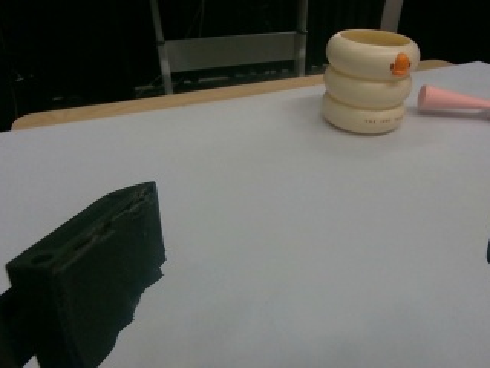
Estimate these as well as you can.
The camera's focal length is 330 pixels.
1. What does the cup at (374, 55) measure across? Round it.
10 centimeters
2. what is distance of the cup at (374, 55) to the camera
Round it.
34 centimeters
